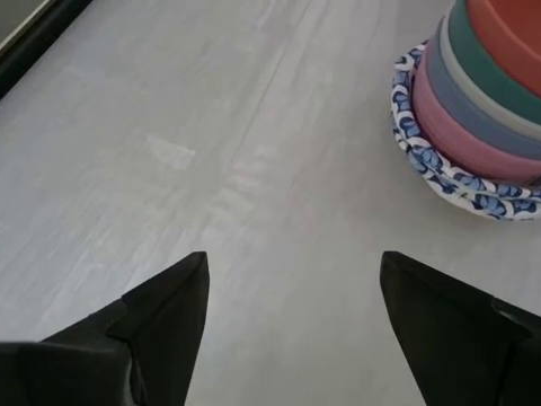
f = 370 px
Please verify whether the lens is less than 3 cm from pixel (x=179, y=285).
no

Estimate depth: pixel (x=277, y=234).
28.2 cm

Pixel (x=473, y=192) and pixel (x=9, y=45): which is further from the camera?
pixel (x=9, y=45)

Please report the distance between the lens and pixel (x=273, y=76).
34.7 cm

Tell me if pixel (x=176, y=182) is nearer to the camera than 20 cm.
no

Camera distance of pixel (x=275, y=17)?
38.0 cm

